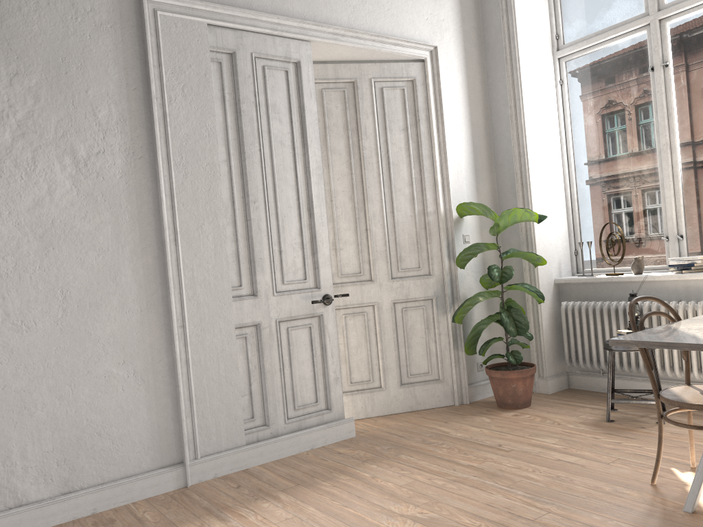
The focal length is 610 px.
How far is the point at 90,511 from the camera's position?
3.28 meters

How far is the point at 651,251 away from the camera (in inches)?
189

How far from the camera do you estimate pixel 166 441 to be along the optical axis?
356 cm

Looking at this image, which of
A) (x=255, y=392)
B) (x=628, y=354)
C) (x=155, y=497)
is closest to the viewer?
(x=155, y=497)

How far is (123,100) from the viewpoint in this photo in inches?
138

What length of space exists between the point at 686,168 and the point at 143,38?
3.89m

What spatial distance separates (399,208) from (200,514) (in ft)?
8.99

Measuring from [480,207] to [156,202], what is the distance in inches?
99.1

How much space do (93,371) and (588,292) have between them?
3769 millimetres

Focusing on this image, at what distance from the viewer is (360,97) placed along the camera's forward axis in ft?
15.8

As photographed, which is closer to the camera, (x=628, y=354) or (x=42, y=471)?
(x=42, y=471)

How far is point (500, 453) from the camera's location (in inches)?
145

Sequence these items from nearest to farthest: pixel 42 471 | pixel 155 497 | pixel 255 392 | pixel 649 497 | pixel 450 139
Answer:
pixel 649 497, pixel 42 471, pixel 155 497, pixel 255 392, pixel 450 139

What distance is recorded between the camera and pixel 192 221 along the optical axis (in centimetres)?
372

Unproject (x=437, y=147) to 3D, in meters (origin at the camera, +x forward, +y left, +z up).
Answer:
(4.95, -0.70, 0.98)

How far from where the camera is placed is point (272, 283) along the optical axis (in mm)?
4039

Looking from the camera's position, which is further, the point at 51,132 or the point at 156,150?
the point at 156,150

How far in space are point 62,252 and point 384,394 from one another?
2.61 meters

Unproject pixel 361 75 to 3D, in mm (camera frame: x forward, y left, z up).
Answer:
(4816, -79, 1532)

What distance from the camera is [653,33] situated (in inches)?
181

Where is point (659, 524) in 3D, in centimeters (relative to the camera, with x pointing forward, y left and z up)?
(259, -131, -109)

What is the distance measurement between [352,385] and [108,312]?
6.72 ft

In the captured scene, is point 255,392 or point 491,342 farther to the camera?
point 491,342
